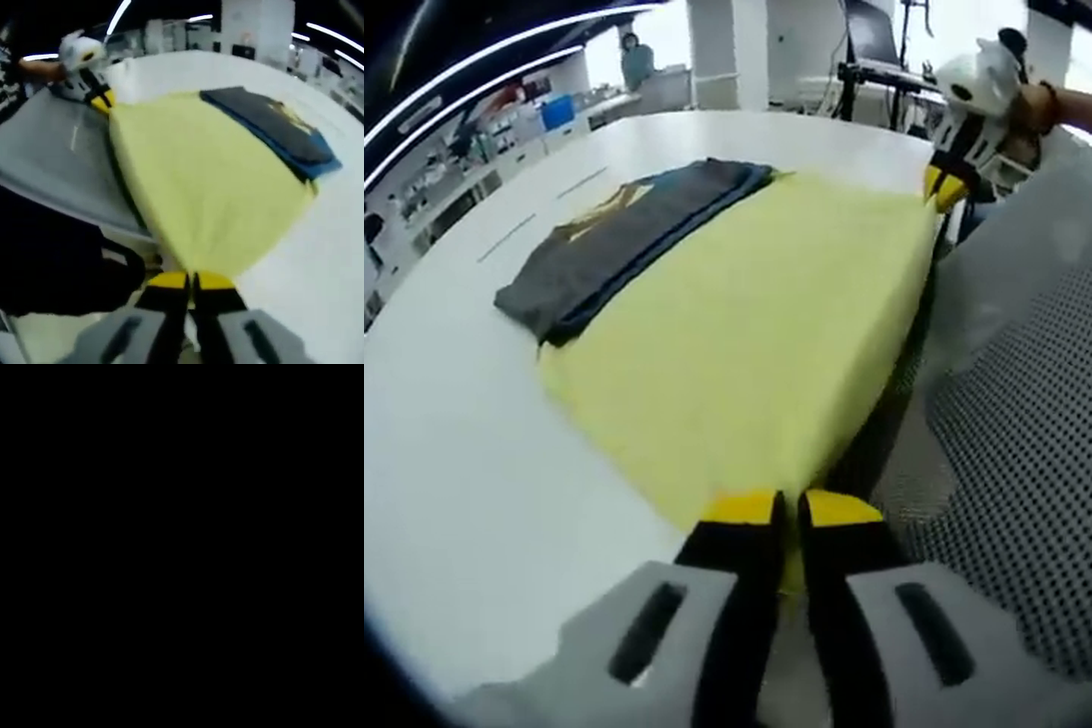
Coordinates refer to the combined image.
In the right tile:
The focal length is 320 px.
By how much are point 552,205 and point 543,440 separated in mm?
448

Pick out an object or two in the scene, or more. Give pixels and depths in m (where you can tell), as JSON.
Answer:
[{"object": "folded dark garment", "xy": [615, 243], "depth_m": 0.298}, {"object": "white table", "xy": [456, 440]}, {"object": "yellow garment", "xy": [751, 326], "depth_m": 0.199}]

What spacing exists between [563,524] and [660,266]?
20.9 cm

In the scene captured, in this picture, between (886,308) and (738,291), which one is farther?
(738,291)

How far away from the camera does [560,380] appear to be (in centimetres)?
21.2

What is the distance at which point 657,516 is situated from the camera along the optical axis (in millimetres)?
152

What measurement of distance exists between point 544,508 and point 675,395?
0.12 metres

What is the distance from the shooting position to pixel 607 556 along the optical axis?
0.467 feet

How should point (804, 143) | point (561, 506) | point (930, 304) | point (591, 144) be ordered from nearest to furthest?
point (561, 506) → point (930, 304) → point (804, 143) → point (591, 144)

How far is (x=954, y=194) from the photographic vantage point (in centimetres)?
22.2

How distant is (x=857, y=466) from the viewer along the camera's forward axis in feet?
0.47

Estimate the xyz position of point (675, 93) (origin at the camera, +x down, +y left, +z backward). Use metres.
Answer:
(-2.193, 0.565, -1.916)

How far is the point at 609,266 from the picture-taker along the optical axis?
10.73 inches

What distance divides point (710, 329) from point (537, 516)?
168mm

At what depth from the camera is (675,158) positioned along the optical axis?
46.1 centimetres

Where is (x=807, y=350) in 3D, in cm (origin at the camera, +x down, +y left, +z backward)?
(-0.7, -4.4, -17.5)

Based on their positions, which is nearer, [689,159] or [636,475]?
[636,475]

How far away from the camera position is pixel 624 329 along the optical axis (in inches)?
8.81
